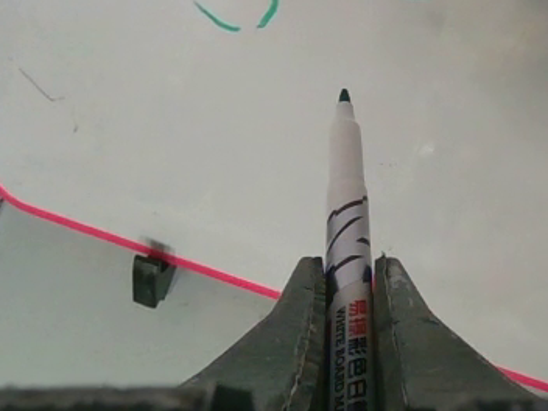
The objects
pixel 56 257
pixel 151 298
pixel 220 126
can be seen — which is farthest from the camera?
pixel 56 257

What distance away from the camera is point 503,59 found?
22.1 centimetres

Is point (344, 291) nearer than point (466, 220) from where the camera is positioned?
Yes

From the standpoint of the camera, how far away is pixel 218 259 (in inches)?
13.33

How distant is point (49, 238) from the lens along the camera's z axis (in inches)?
15.28

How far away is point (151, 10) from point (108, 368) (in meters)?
0.20

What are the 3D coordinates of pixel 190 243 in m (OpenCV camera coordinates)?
(-0.040, 0.019, 0.339)

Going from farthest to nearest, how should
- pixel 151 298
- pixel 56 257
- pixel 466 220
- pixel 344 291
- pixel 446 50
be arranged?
pixel 56 257, pixel 151 298, pixel 466 220, pixel 446 50, pixel 344 291

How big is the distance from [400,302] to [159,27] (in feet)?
0.63

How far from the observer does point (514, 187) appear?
0.814ft

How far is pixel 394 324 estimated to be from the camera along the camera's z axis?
10.1 cm

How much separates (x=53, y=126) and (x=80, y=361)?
5.26 inches

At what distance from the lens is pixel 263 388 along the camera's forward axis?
0.260ft

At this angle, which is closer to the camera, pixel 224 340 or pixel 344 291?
pixel 344 291

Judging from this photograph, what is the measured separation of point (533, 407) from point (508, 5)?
20.1cm

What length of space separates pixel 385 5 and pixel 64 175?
190 mm

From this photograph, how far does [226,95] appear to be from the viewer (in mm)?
275

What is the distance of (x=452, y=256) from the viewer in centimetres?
28.0

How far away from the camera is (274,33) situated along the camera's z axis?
249 mm

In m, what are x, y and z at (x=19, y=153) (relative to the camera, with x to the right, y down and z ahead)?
(-0.123, -0.026, 0.346)

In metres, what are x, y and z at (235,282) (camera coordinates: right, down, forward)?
(-0.018, 0.039, 0.345)

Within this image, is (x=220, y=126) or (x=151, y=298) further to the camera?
(x=151, y=298)

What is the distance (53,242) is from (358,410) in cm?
31.7
